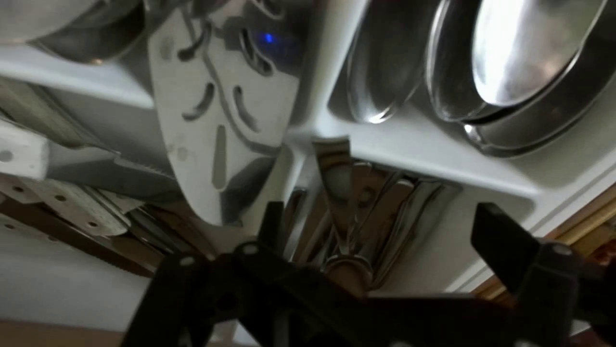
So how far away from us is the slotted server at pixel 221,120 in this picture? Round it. Roughly 0.12 m.
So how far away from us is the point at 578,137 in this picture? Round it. Roughly 0.15 m.
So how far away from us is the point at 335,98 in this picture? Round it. Roughly 0.14 m.
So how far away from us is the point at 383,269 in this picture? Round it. Roughly 0.26 m.
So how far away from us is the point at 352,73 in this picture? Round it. Roughly 0.14 m.
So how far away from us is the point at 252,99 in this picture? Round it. Roughly 0.12 m.
